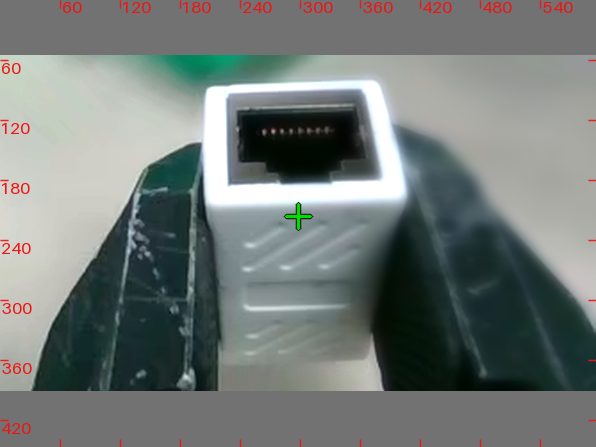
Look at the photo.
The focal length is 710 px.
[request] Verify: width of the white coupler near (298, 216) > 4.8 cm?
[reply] no
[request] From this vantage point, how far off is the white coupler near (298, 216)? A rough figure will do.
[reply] 7 cm
